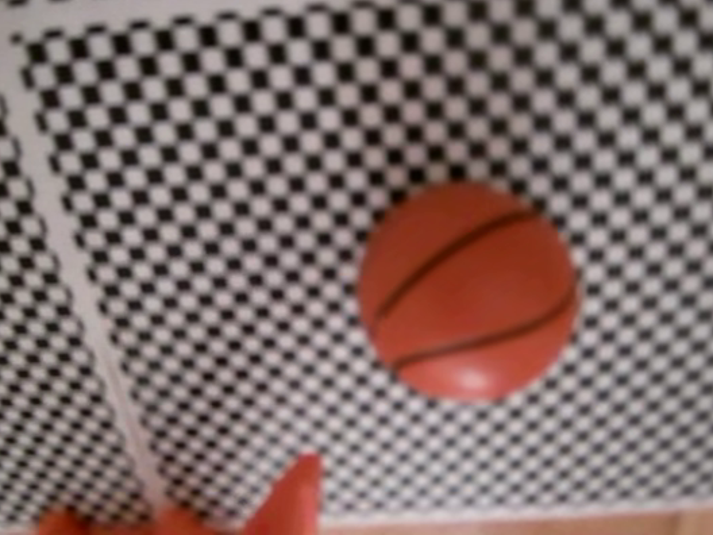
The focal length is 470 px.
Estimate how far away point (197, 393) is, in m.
0.19
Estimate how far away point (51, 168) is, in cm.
14.9
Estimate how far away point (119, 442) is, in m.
0.20
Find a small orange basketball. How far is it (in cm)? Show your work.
Location: (470, 295)
Edge pixels: (419, 194), (515, 388)
Span in the image = √((515 − 419)² + (388 − 194)²) = 216 px
Physical span ≈ 5.6 cm
Depth = focal length × physical span / span in the image = 470 × 5.6 / 216 = 12.2 cm
